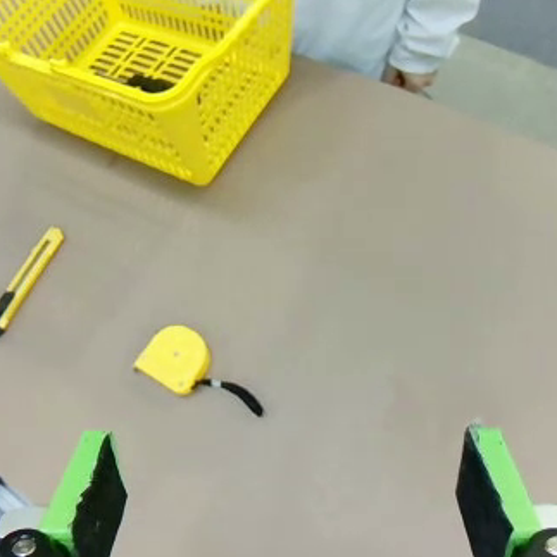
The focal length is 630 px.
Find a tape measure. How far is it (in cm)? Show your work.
Position in the image: (175, 357)
Edge pixels: (151, 341), (263, 409)
Size in pixels = sqrt((263 - 151)^2 + (409 - 341)^2) = 131 px
Actual size ≈ 12.2 cm
Depth = focal length * actual size / size in pixels = 630 * 12.2 / 131 = 58.7 cm
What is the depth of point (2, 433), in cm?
57.4
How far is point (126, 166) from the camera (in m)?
0.708
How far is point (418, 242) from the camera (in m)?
0.620
